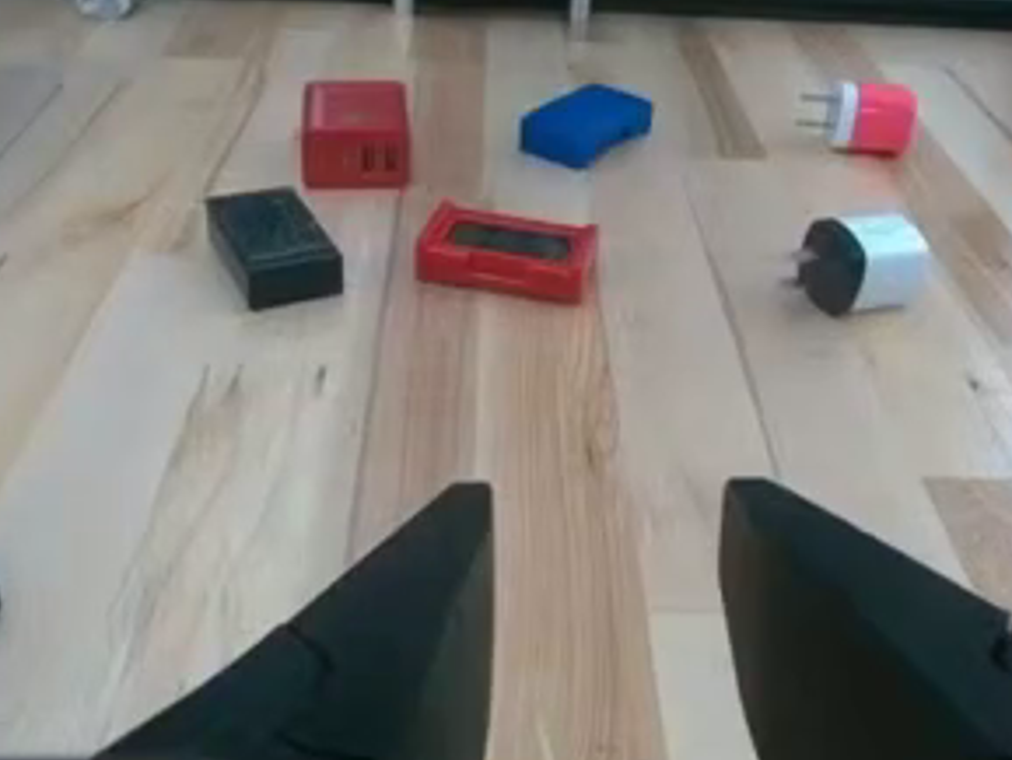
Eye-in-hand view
Which side edge, left or right, could the red block at column 351, row 110 reach only after the longer sideways trip?
1: right
2: left
Answer: 1: right
Keeping the blue block at column 593, row 117 visible while masking the red block at column 351, row 110, from which side of the image should a card slide in: left or right?
1: left
2: right
Answer: 1: left
